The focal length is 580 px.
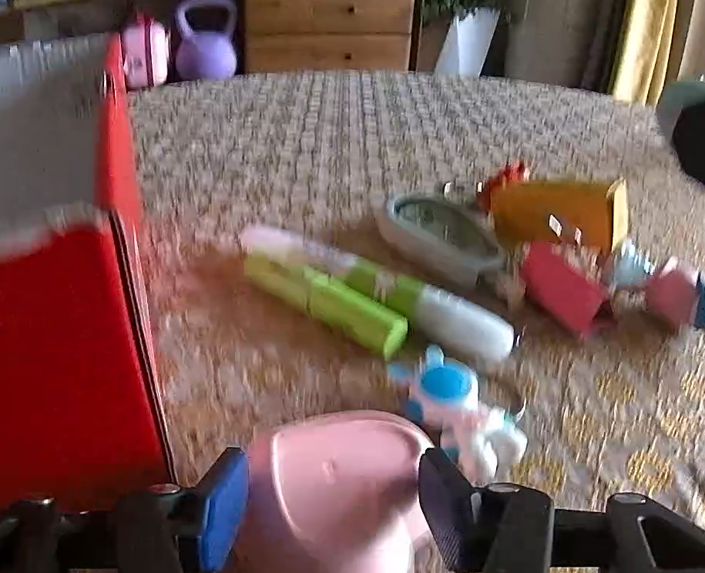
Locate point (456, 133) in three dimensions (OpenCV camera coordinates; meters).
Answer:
(0.086, -0.127, 0.463)

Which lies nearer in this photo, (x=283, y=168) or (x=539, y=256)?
(x=539, y=256)

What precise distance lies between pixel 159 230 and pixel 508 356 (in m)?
0.20

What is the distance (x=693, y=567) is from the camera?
2.73 inches

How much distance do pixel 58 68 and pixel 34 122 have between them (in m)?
0.03

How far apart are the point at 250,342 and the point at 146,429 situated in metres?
0.10

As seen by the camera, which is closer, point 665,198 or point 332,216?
point 332,216

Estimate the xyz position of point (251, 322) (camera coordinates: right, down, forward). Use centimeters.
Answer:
(-4.5, 1.6, 25.2)

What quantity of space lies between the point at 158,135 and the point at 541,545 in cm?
42.5

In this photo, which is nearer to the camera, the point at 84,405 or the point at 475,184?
the point at 84,405

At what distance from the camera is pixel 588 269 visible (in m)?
0.29

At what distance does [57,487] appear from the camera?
0.15 meters

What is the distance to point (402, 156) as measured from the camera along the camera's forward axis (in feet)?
1.36

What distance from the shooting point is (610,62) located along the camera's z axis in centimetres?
157.2

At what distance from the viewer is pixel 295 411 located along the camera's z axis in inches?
8.37

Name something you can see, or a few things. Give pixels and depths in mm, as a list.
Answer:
- pink rounded toy (340, 550): 123 mm

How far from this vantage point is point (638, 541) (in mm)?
76

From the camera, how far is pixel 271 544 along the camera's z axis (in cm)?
12.8
